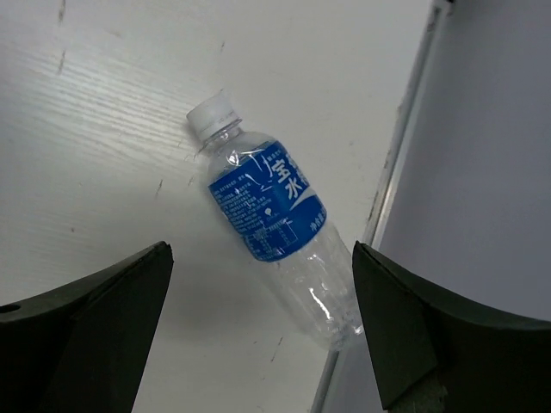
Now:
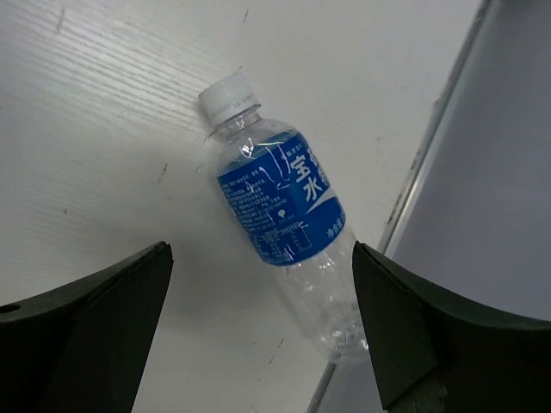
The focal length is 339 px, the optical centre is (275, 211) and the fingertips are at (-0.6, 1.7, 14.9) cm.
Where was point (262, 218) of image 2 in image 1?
[251, 217]
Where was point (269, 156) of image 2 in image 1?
[252, 162]
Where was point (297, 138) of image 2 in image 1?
[276, 145]
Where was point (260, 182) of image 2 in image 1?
[246, 185]
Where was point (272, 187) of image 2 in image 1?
[257, 189]
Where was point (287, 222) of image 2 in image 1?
[273, 219]
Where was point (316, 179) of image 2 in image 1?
[296, 179]
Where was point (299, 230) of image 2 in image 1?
[285, 225]
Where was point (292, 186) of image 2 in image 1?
[275, 186]
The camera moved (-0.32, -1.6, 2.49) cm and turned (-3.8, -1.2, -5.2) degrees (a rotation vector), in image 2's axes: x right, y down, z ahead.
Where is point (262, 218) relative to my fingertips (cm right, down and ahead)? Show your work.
Match in image 1: (251, 217)
Lens distortion: small
Without the rotation = (251, 217) rotated by (3.8, 1.2, 5.2) degrees = (259, 193)
Parallax in y = 193 - 218 = -25 px
Pixels from centre = 193 - 211 = -18 px
Depth = (focal length · move down - pixels from centre · move ahead) / parallax = (339 · (-1.6) - (-18) · 2.49) / (-25) = (-542.4 - (-44.82)) / (-25) = -497.58 / (-25) = 19.9 cm
Right of the camera = (x - centre x) · depth / focal length = (262 - 275) · 19.9 / 339 = -0.8 cm
Down from the camera = (y - centre y) · depth / focal length = (218 - 211) · 19.9 / 339 = 0.4 cm
Offset = (right, down, depth) - fingertips = (-0.8, 0.4, 19.9) - (-0.6, 1.7, 14.9) = (-0.2, -1.3, 5.0) cm
Between the fingers? no
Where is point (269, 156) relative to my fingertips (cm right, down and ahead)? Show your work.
Match in image 1: (252, 162)
Lens distortion: small
Without the rotation = (252, 162) rotated by (3.8, 1.2, 5.2) degrees = (264, 137)
Parallax in y = 137 - 156 = -19 px
Pixels from centre = 137 - 211 = -74 px
Depth = (focal length · move down - pixels from centre · move ahead) / parallax = (339 · (-1.6) - (-74) · 2.49) / (-19) = (-542.4 - (-184.26)) / (-19) = -358.14 / (-19) = 18.8 cm
Right of the camera = (x - centre x) · depth / focal length = (269 - 275) · 18.8 / 339 = -0.3 cm
Down from the camera = (y - centre y) · depth / focal length = (156 - 211) · 18.8 / 339 = -3.1 cm
Offset = (right, down, depth) - fingertips = (-0.3, -3.1, 18.8) - (-0.6, 1.7, 14.9) = (0.3, -4.8, 3.9) cm
Between the fingers? no
